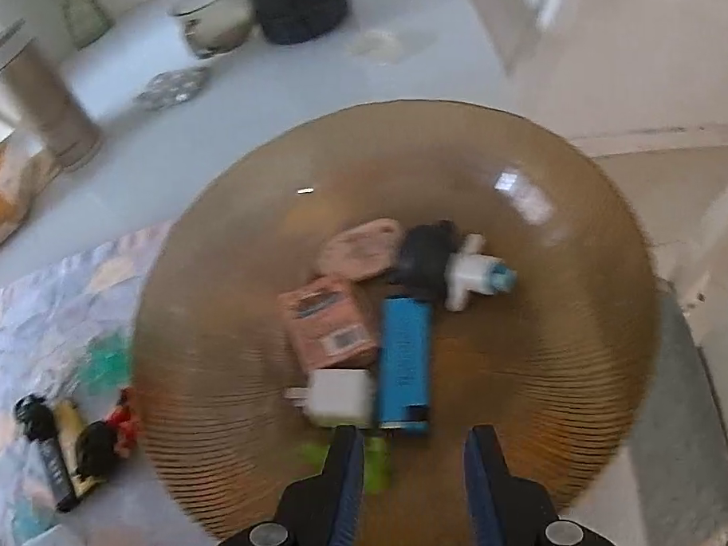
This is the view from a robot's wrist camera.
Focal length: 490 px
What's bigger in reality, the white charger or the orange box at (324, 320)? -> orange box
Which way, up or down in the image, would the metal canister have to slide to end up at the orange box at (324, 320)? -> down
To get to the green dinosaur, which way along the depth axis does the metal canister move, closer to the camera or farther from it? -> closer
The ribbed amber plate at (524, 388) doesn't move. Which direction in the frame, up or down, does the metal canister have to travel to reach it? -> down
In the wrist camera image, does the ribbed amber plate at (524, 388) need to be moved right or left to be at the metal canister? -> left
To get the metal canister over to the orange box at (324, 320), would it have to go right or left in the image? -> right
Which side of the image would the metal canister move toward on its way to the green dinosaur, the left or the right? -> right
